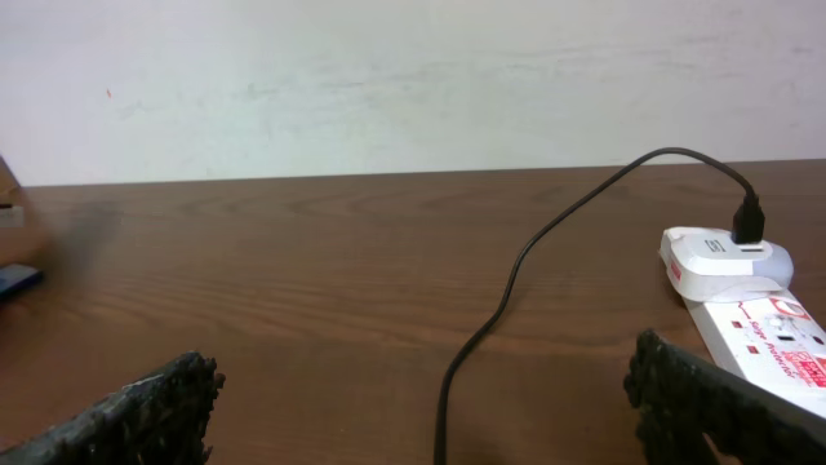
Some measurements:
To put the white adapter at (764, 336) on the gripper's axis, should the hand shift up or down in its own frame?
down

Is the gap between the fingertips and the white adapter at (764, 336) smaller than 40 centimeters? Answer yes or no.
yes

